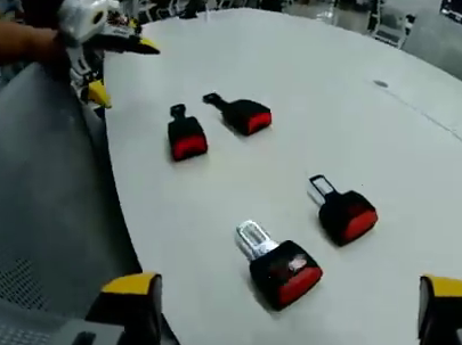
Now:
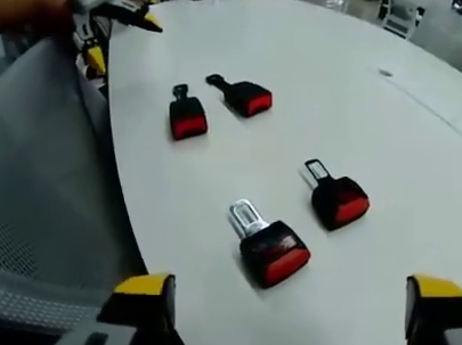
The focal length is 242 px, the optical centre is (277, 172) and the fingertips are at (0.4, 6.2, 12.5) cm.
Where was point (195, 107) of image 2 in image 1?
[194, 127]
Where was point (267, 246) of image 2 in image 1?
[278, 267]
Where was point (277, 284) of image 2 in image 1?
[290, 304]
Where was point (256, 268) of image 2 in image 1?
[268, 290]
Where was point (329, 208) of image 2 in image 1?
[337, 224]
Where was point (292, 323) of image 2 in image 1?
[309, 344]
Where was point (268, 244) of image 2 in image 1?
[279, 264]
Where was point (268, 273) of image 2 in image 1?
[281, 295]
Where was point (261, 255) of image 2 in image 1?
[272, 276]
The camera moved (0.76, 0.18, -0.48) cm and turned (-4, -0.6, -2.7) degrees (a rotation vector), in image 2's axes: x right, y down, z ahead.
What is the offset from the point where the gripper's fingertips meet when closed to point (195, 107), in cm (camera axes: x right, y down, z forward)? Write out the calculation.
Same point in image 1: (194, 127)
Lens distortion: small
Without the rotation = (194, 127) rotated by (4, 0.6, 2.7) degrees = (198, 106)
Parallax in x = 198 - 195 = 3 px, too small to triangulate
Estimated depth ~ 31.2 cm
Right of the camera ~ -11.2 cm
Down from the camera ~ -9.0 cm
Offset = (right, down, depth) - fingertips = (-11.2, -9.0, 31.2) - (0.4, 6.2, 12.5) = (-11.6, -15.2, 18.7) cm
Would closing now pinch that exact spot? no
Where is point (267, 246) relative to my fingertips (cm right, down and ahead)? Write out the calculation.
Same point in image 1: (278, 267)
Lens distortion: too large to triangulate
Estimated depth ~ 20.0 cm
Right of the camera ~ -0.8 cm
Down from the camera ~ 6.3 cm
Offset = (right, down, depth) - fingertips = (-0.8, 6.3, 20.0) - (0.4, 6.2, 12.5) = (-1.2, 0.1, 7.5) cm
Would closing now pinch that exact spot? no
